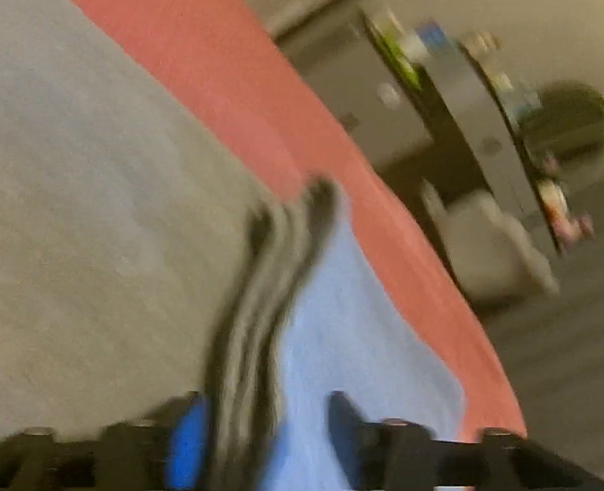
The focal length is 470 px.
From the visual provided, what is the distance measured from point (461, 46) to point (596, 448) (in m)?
1.48

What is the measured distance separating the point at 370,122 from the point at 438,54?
43.7 centimetres

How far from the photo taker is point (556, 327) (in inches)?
64.03

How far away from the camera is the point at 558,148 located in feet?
6.12

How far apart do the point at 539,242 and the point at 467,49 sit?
822 mm

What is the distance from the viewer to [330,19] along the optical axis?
4.905 feet

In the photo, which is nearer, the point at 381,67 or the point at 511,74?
the point at 381,67

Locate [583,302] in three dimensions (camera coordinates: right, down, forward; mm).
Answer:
(1118, 195, 1612)

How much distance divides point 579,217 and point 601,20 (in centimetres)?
88.5

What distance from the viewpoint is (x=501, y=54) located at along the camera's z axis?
165.5 centimetres

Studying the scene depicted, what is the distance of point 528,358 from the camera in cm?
161.8

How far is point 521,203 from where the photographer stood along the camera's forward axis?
5.491 feet

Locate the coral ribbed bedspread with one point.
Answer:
(164,2)

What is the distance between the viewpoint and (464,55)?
1.52 metres

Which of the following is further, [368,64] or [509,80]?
[509,80]

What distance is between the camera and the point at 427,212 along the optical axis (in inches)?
65.63

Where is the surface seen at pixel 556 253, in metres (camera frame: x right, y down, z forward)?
(1.099, 0.009, 1.824)
